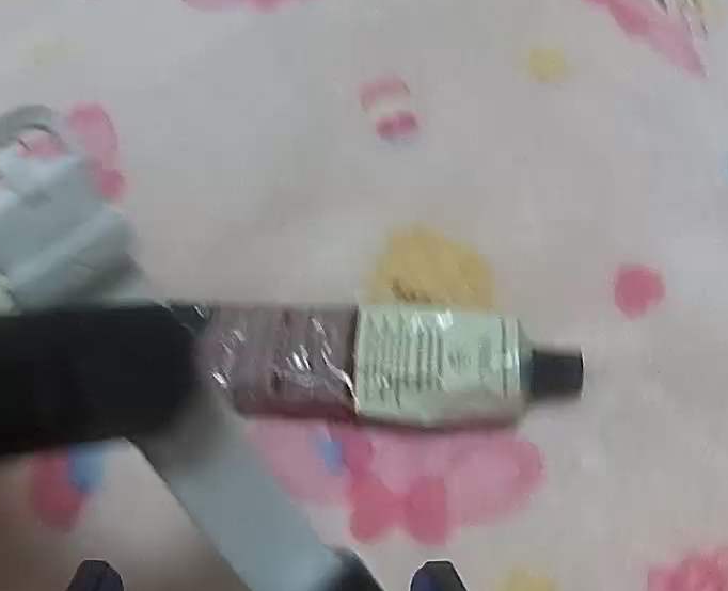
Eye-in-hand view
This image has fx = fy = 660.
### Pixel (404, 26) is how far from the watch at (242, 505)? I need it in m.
0.208 metres

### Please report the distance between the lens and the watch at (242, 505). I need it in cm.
10.1 centimetres

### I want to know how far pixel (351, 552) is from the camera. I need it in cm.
16.8 centimetres

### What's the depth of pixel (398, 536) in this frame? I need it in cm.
17.0 centimetres

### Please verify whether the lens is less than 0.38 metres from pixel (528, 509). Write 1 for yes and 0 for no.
1

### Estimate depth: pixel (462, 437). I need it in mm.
184 millimetres

